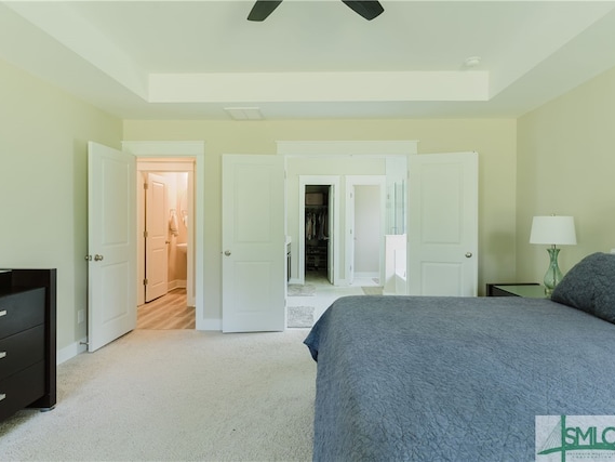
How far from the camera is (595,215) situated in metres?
2.58

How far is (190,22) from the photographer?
2243 mm

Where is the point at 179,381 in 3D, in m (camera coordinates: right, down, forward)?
(-0.96, 1.13, 2.48)

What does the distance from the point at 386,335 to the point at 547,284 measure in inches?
77.9

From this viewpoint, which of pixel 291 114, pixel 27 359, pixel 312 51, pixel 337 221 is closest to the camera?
pixel 27 359

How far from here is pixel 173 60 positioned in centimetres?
278

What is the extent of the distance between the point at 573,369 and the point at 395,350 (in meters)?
0.54

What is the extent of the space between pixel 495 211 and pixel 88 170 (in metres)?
4.15

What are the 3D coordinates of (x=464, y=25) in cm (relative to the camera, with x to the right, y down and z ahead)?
(108, -142, 231)

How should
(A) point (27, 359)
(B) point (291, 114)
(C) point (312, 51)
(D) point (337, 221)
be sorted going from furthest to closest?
(D) point (337, 221) > (B) point (291, 114) > (C) point (312, 51) > (A) point (27, 359)

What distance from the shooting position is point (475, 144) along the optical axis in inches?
143

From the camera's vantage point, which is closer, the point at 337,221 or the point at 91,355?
the point at 91,355

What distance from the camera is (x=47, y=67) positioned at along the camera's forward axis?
2.40 m

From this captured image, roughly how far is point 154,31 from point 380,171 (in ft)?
15.2

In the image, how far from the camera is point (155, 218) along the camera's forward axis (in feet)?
16.8

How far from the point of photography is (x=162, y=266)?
17.4ft

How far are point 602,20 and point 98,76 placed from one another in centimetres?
333

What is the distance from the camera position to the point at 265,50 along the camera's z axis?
2.63 m

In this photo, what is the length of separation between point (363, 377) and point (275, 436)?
1.13 m

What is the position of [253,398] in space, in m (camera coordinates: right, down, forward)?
(-0.37, 1.13, 2.23)

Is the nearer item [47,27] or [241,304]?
[47,27]

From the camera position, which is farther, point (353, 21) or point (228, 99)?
point (228, 99)

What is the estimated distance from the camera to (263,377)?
8.37 feet
